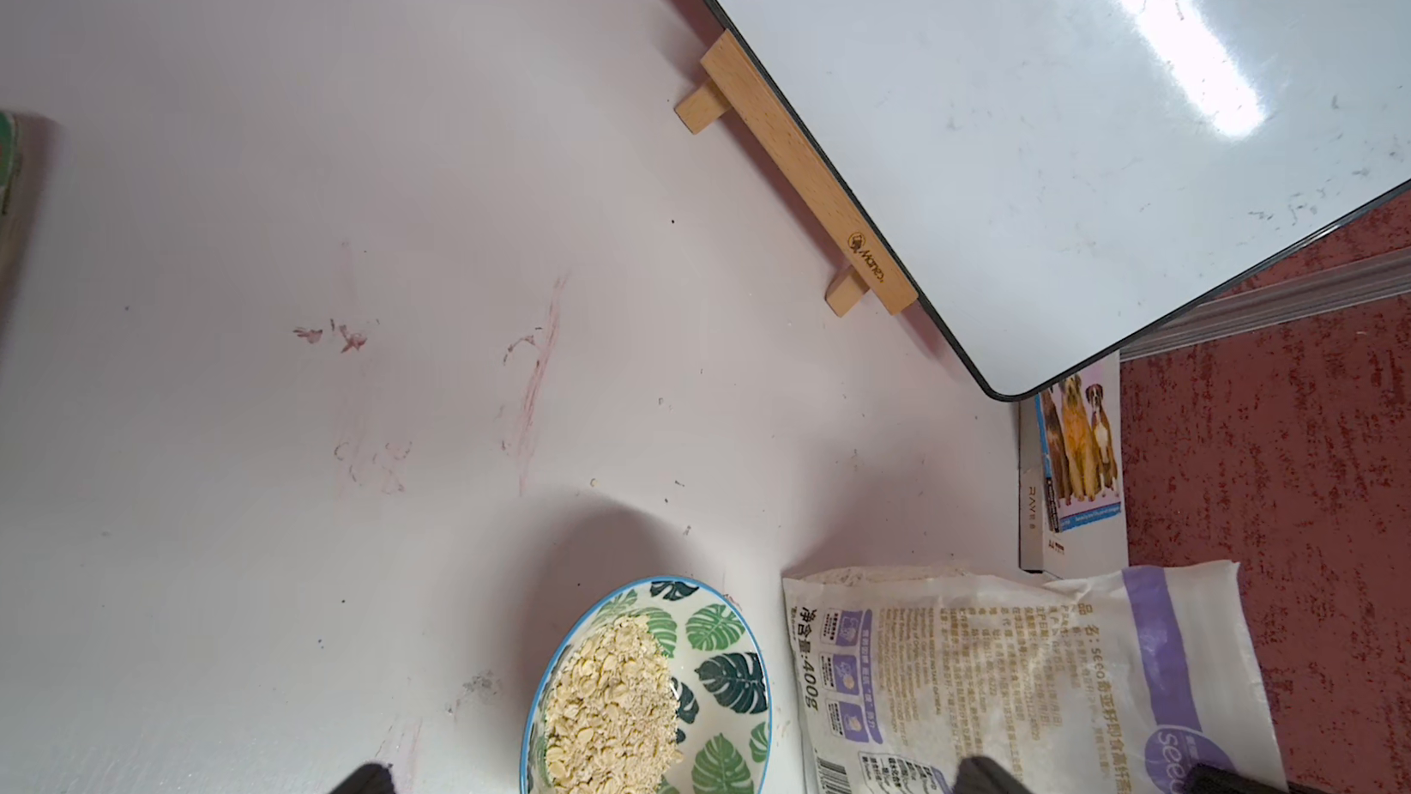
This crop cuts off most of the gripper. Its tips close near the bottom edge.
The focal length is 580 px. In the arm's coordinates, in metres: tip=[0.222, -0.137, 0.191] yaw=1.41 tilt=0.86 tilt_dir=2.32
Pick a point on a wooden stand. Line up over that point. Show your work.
Wooden stand: at (735, 89)
Going straight down, the gripper lands at: (421, 657)
Offset right in the picture ≈ 0.134 m
Offset up in the picture ≈ 0.279 m
Picture right, in the arm's axes = (cos(yaw), sin(yaw)) = (cos(1.41), sin(1.41)) = (0.160, 0.987)
Picture up, in the arm's axes = (-sin(yaw), cos(yaw)) = (-0.987, 0.160)
Move = offset right * picture right + offset up * picture up = 0.134 * (0.160, 0.987) + 0.279 * (-0.987, 0.160) = (-0.254, 0.177) m
Goal = tip + move = (0.222, -0.137) + (-0.254, 0.177) = (-0.032, 0.040) m
Length of the move = sqrt((-0.254)^2 + 0.177^2) = 0.310 m
Lined up to begin with (within 0.02 m)? 0.310 >= 0.02, so no
